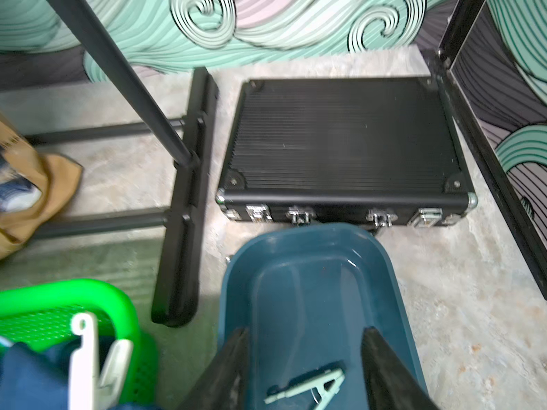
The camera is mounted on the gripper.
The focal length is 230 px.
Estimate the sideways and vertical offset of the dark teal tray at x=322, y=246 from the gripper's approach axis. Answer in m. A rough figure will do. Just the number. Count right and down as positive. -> 0.02, 0.07
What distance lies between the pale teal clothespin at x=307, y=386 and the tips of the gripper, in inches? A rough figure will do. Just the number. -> 7
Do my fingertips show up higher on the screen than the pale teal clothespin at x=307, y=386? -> yes
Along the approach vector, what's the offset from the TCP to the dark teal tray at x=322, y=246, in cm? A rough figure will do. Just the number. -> 16
